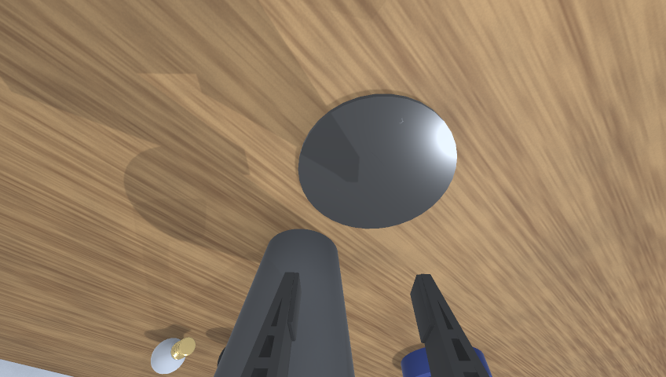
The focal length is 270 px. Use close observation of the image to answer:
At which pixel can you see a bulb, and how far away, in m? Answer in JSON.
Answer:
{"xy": [171, 354], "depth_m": 0.266}

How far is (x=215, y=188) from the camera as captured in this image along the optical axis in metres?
0.165

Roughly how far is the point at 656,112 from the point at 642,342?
30.6cm

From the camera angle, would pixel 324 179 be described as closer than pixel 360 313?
Yes

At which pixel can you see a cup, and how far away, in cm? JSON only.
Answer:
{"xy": [316, 310], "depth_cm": 13.7}

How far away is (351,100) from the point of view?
0.129m

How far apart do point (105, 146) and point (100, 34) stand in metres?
0.060

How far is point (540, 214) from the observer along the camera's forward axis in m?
0.176

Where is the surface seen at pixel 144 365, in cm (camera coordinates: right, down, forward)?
(-24.2, 22.7, 34.2)

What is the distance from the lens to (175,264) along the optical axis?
0.212 meters

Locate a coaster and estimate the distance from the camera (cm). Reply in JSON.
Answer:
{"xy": [377, 161], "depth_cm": 14.7}

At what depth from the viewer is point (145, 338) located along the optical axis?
295 millimetres

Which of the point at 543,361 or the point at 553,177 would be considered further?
the point at 543,361

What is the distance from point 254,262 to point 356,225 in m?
0.091

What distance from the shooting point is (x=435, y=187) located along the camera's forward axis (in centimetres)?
15.8

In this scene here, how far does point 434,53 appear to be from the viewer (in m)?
0.118

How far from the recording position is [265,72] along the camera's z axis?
0.123m

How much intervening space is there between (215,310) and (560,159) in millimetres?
295

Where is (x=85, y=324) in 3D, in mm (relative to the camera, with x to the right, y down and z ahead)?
(-256, 141, 276)

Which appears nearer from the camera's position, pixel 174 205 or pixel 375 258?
pixel 174 205
